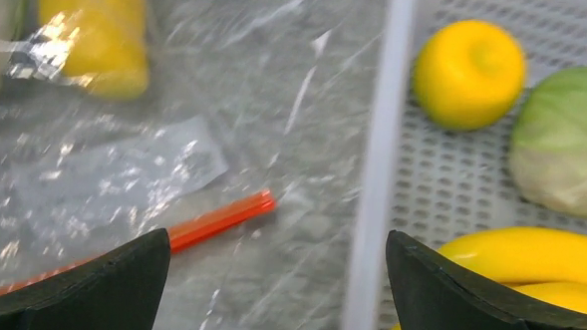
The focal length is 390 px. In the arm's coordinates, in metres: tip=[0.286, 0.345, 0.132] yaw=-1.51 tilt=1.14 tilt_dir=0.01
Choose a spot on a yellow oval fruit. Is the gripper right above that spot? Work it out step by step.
Yellow oval fruit: pixel (468, 75)
Spot straight below the gripper: (267, 266)
Error right in the picture: about 0.126 m
Error up in the picture: about 0.118 m
Picture right, in the arm's axes = (cos(yaw), sin(yaw)) = (cos(-1.51), sin(-1.51)) = (0.061, -0.998)
Picture up, in the arm's axes = (-sin(yaw), cos(yaw)) = (0.998, 0.061)
Move = error right * picture right + error up * picture up = 0.126 * (0.061, -0.998) + 0.118 * (0.998, 0.061) = (0.125, -0.119) m
Goal = tip + move = (0.286, 0.345) + (0.125, -0.119) = (0.411, 0.226) m
Distance to move = sqrt(0.125^2 + (-0.119)^2) = 0.173 m
Lined up (within 0.02 m)? 0.173 >= 0.02, so no
